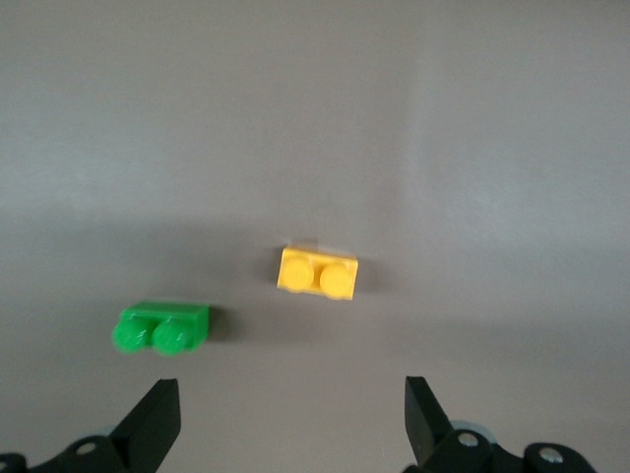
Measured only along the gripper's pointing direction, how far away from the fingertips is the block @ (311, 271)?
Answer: 5.5 in
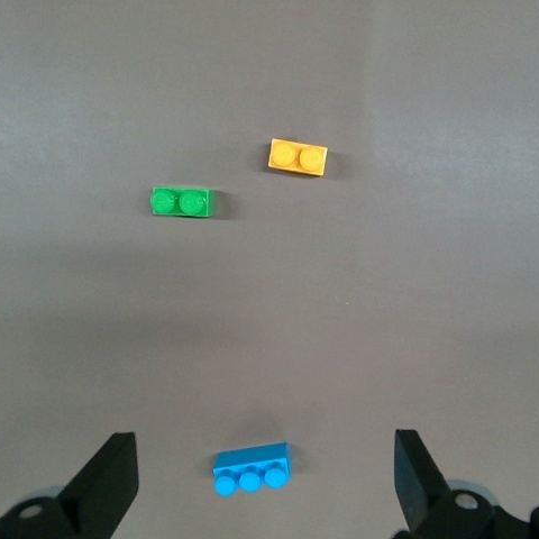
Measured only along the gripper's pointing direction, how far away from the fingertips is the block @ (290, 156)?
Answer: 12.8 in
